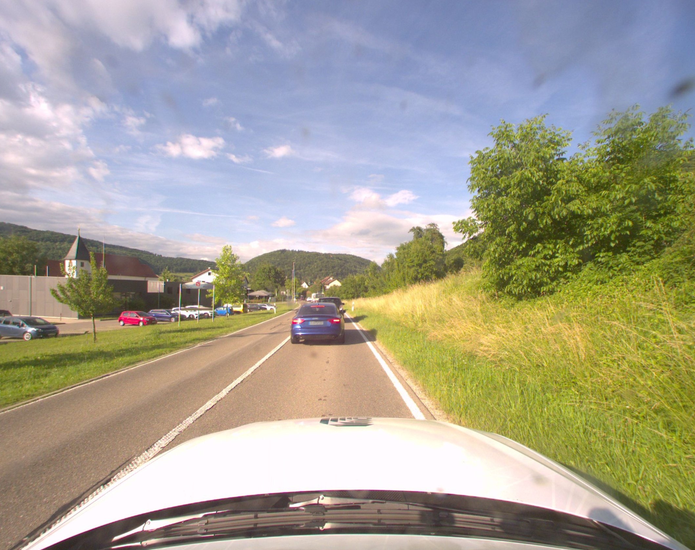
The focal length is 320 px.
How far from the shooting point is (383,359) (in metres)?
7.65

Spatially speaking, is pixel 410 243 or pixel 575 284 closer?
pixel 575 284

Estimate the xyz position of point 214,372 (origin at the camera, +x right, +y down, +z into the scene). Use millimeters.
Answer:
(-2811, 2032, 6518)

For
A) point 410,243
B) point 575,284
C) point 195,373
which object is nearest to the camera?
point 195,373

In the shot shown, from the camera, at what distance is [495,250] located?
11247 millimetres

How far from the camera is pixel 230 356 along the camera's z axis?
26.9 feet

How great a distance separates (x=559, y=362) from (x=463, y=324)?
11.7 feet

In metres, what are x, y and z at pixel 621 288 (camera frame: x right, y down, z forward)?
(6.56, 0.33, 7.72)

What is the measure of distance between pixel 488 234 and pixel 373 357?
713cm

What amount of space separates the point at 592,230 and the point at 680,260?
2.06 meters

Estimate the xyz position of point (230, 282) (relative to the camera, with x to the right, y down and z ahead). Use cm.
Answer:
(-1264, 85, 3387)

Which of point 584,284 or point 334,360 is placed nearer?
point 334,360

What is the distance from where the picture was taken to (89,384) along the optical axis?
564 centimetres

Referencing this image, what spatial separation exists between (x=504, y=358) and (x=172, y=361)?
299 inches

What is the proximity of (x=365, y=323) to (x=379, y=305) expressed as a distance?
7.84 metres

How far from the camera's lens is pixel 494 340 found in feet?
20.5

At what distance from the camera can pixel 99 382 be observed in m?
5.69

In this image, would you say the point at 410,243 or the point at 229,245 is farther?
the point at 410,243

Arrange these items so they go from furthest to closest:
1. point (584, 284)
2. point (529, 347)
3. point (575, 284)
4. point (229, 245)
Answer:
point (229, 245) > point (575, 284) > point (584, 284) > point (529, 347)

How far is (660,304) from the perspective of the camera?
606cm

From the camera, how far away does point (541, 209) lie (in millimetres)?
9585

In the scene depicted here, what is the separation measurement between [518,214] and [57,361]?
15334 millimetres

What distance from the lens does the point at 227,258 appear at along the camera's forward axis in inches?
1364
